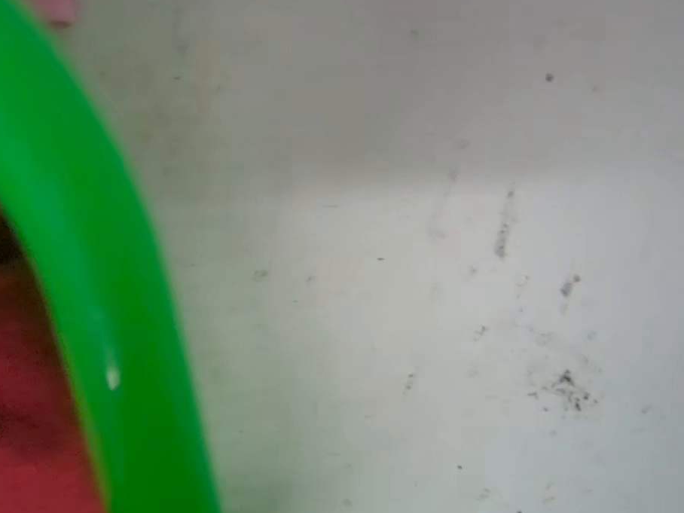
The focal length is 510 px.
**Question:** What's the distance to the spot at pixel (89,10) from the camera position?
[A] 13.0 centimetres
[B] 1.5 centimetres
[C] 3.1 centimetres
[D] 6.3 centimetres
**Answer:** A

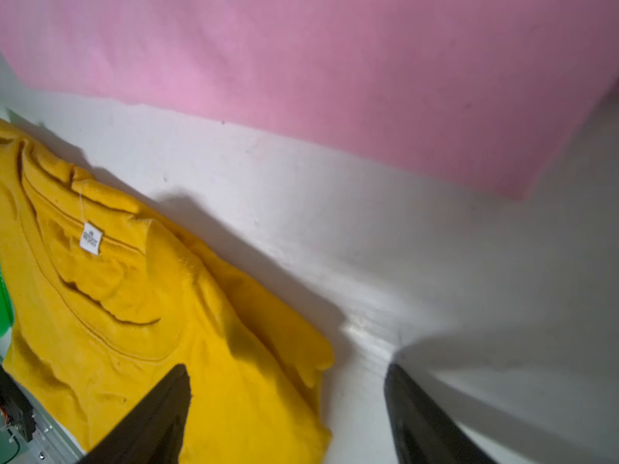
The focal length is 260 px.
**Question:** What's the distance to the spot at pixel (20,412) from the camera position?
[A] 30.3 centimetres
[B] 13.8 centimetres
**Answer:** A

